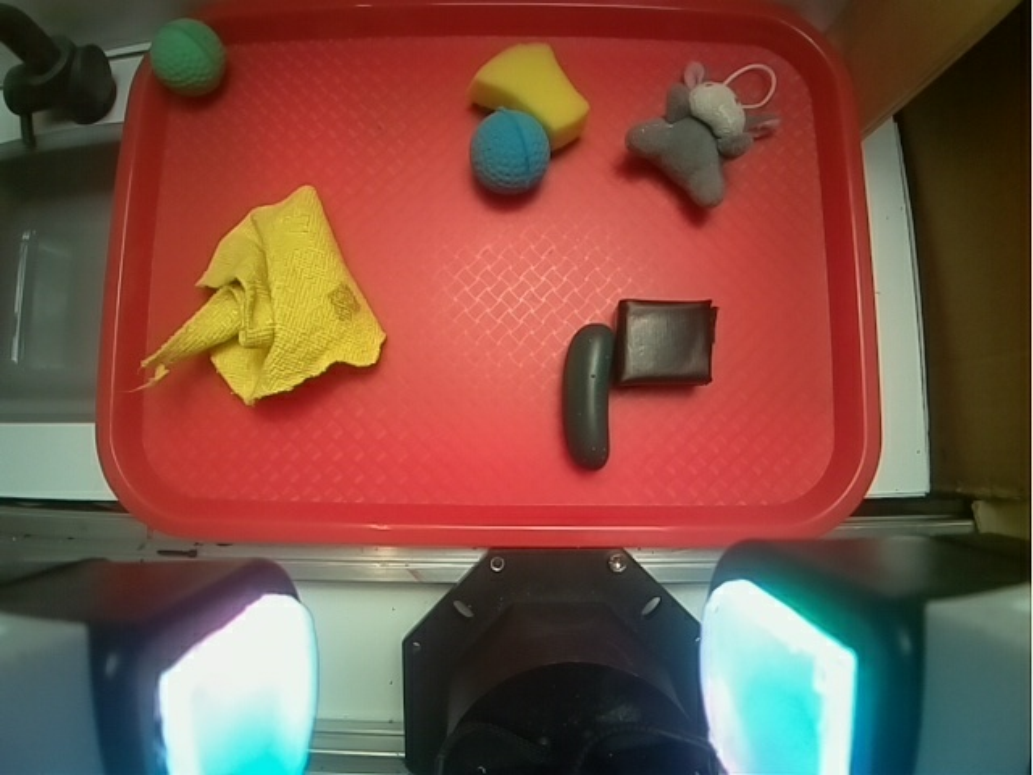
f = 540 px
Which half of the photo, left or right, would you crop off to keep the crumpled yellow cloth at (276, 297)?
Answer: right
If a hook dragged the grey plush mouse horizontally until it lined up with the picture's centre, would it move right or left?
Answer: left
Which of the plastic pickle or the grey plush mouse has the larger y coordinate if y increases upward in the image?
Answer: the grey plush mouse
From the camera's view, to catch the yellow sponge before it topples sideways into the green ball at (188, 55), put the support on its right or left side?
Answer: left
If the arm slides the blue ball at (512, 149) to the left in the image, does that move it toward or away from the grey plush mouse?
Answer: away from
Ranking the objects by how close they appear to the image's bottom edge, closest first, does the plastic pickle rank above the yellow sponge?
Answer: yes
